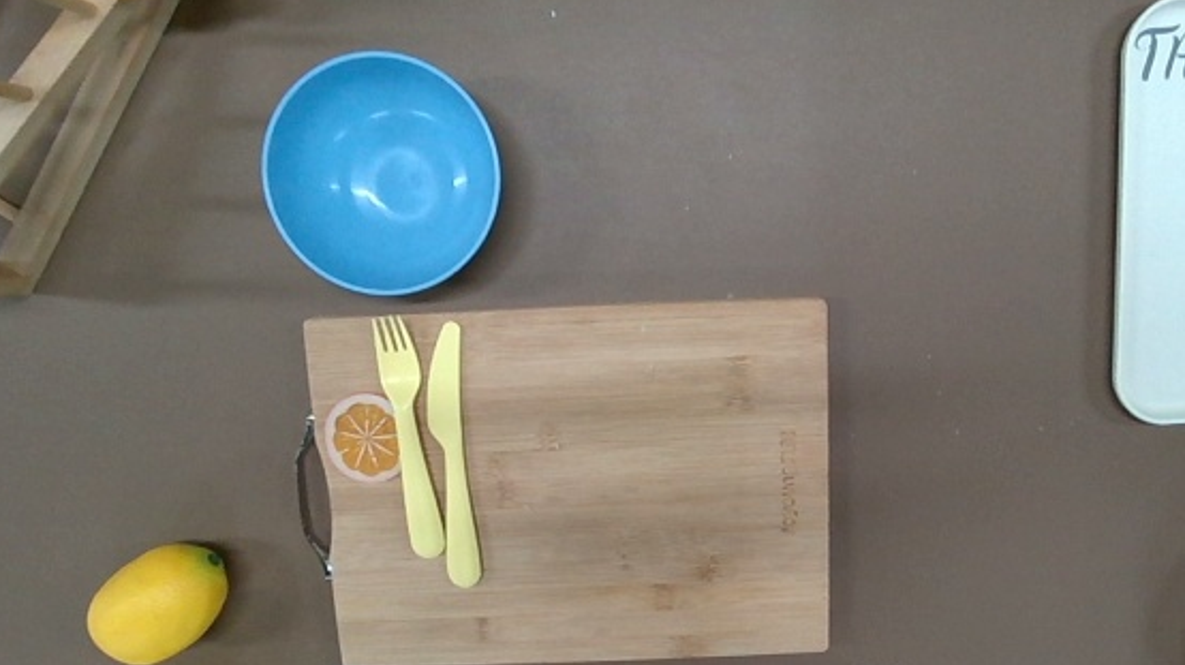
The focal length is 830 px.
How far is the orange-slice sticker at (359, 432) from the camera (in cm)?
54.0
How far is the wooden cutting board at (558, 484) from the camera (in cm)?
54.2
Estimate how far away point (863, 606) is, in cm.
56.4
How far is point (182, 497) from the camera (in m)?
0.55
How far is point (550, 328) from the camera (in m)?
0.53
